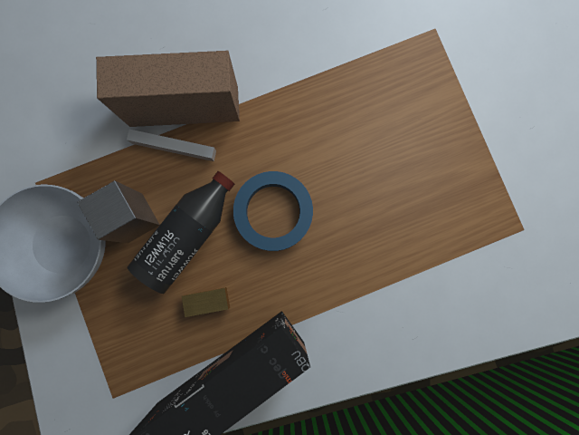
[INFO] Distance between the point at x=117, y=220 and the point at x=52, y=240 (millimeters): 171 mm
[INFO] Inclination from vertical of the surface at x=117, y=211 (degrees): 90°
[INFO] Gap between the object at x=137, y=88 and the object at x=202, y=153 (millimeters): 10 mm
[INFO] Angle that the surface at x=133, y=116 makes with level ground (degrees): 90°
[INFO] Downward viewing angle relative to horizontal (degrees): 85°
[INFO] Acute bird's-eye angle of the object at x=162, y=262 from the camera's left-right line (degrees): 53°
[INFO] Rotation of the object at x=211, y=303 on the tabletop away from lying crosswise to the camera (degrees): 10°
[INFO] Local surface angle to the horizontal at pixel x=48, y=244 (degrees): 0°
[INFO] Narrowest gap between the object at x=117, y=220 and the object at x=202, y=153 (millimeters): 68 mm
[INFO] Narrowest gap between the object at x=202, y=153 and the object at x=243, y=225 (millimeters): 59 mm
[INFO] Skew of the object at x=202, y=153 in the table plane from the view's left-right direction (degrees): 12°
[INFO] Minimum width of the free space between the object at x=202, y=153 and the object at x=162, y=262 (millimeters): 23 mm
